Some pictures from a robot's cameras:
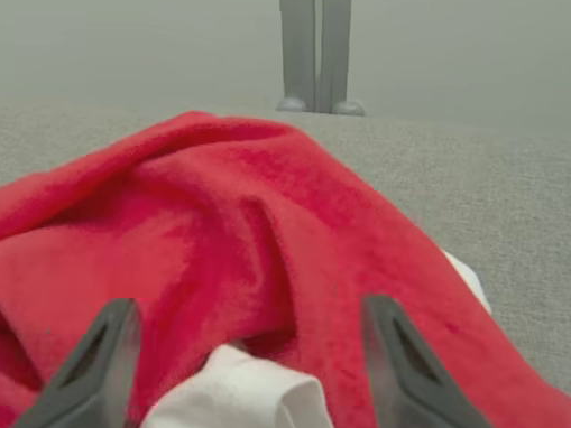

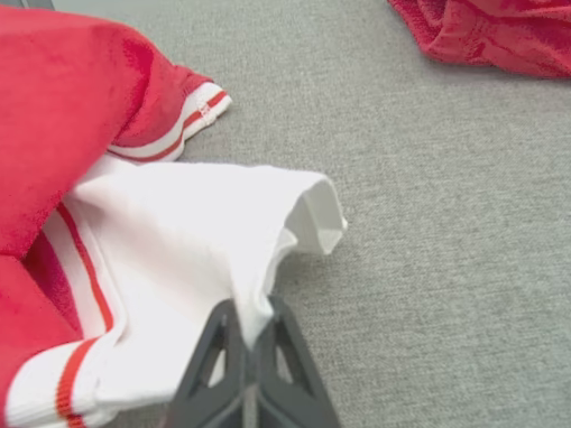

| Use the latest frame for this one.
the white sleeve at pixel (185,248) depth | 136 mm |
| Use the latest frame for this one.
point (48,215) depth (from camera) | 161 mm |
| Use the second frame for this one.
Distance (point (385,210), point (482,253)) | 35 mm |
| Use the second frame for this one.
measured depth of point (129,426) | 148 mm |
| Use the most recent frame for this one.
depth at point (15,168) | 159 mm |
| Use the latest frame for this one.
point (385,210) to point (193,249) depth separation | 69 mm |
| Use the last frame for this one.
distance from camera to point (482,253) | 188 mm |
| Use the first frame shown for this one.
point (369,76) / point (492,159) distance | 361 mm |
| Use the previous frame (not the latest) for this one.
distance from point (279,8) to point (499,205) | 441 mm |
